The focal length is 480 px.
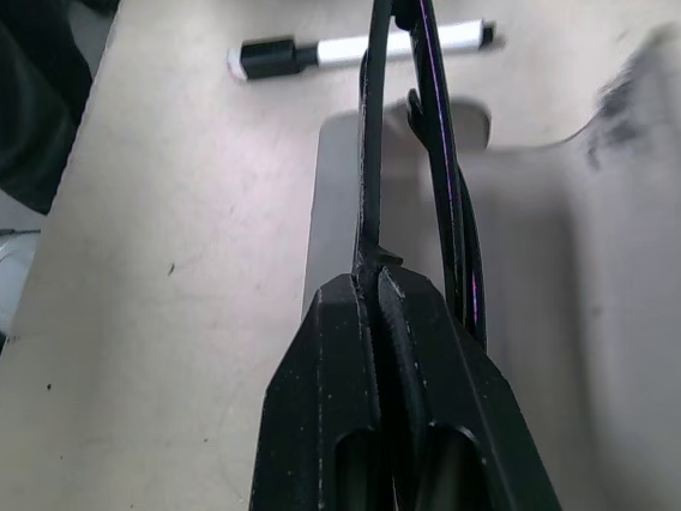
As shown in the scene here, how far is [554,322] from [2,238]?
0.37 m

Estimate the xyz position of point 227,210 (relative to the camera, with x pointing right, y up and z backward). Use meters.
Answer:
(-0.046, 0.018, -0.190)

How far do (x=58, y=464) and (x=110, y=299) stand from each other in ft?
0.20

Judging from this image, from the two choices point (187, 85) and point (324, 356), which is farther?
point (187, 85)

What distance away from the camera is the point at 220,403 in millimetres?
157

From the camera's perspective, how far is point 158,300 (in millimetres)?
180

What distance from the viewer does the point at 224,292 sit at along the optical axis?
6.86 inches

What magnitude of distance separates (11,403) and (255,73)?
16.7cm

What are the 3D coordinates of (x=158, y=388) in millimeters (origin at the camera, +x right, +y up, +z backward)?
(-64, -47, -164)

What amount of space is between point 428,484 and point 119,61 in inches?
10.22

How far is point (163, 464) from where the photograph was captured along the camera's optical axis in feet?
0.50

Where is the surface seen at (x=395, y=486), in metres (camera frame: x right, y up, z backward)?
(0.008, -0.033, -0.067)

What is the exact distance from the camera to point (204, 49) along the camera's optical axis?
235 millimetres

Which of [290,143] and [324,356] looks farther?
[290,143]

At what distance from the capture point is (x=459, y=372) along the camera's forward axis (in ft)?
0.21

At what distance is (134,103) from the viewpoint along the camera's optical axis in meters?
0.23

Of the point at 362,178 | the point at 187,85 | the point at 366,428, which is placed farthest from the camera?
the point at 187,85

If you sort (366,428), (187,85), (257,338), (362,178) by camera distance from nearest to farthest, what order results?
(366,428), (362,178), (257,338), (187,85)

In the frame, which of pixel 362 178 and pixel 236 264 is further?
pixel 236 264

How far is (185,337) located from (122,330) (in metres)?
0.03

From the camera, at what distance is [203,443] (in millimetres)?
152

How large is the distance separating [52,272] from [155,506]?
109mm

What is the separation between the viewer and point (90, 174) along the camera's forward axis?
0.21 meters
